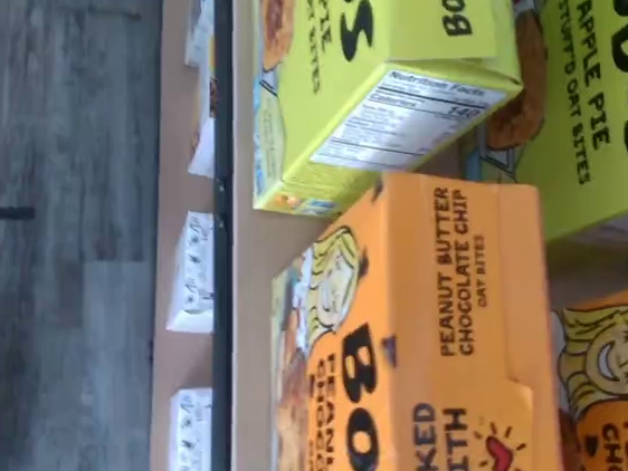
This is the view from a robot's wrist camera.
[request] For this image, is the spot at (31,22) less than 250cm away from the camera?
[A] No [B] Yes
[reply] [B] Yes
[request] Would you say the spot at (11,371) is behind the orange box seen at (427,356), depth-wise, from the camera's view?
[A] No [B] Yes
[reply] [B] Yes
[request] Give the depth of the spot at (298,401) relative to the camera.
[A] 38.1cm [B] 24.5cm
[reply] [B] 24.5cm
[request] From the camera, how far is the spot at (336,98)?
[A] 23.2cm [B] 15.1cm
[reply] [A] 23.2cm
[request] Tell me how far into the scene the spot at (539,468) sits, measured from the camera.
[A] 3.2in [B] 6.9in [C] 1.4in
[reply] [B] 6.9in
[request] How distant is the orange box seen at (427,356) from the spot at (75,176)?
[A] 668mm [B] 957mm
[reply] [B] 957mm
